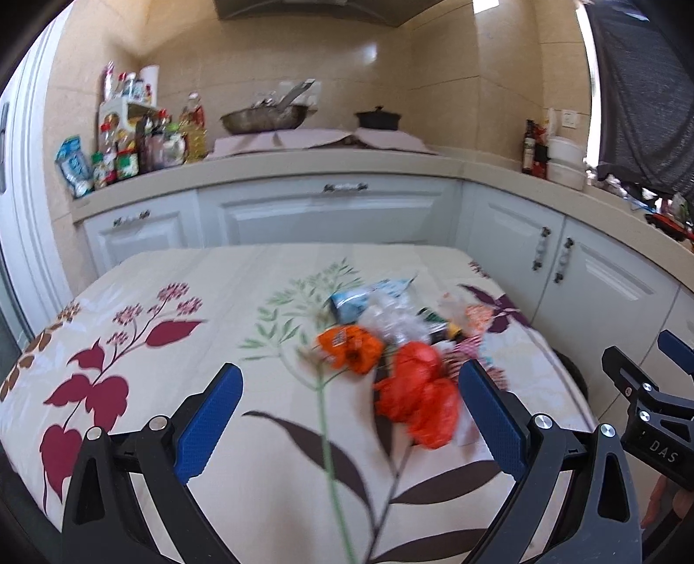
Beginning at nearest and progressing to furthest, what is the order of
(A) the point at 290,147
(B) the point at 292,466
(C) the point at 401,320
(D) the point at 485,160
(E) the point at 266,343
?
(B) the point at 292,466, (C) the point at 401,320, (E) the point at 266,343, (A) the point at 290,147, (D) the point at 485,160

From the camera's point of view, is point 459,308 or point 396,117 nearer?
point 459,308

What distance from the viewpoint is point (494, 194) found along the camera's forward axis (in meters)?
0.682

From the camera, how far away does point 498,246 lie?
0.706 m

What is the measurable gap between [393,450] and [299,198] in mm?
635

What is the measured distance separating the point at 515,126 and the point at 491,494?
3.976 feet

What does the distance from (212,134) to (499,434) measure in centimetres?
129.1

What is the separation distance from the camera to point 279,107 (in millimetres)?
654

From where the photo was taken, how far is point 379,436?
0.572ft

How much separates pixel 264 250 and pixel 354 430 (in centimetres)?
38.9

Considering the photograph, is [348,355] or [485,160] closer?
[348,355]

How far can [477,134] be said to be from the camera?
2.613 ft

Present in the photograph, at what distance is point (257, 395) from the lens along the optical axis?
0.670 ft

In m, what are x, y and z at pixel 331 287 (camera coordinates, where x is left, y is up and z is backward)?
(0.021, -0.007, -0.369)

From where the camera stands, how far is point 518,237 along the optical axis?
0.626 meters

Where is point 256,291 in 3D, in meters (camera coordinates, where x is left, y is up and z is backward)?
(0.125, -0.013, -0.355)

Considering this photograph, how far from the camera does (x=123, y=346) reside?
23.6 centimetres

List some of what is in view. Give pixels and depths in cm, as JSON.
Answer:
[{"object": "desk", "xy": [171, 278], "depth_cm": 39.2}]
